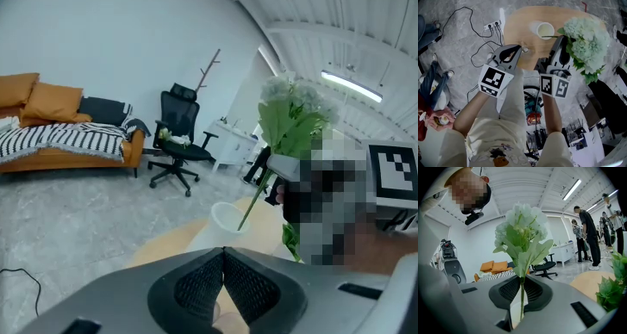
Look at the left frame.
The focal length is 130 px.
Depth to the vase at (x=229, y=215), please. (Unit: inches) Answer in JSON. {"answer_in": 10.0}
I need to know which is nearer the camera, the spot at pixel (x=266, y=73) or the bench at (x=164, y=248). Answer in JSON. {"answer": "bench at (x=164, y=248)"}
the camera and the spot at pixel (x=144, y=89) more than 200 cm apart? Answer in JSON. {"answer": false}
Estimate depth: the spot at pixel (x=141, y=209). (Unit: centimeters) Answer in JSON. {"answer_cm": 98.0}
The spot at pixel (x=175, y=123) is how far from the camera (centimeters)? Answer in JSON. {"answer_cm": 153.2}
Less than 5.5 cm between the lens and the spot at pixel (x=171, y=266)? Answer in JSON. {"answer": false}
